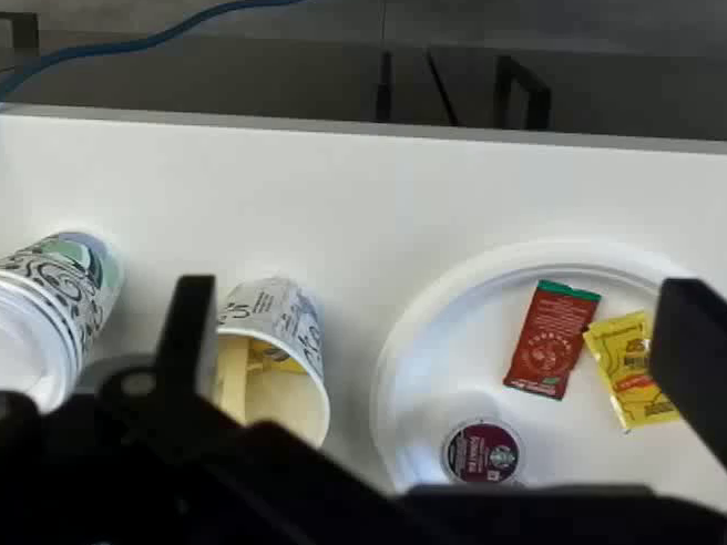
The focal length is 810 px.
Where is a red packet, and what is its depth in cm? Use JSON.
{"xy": [564, 308], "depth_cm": 47.8}
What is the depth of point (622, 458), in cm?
49.9
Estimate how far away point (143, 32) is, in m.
1.388
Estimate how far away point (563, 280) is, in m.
0.476
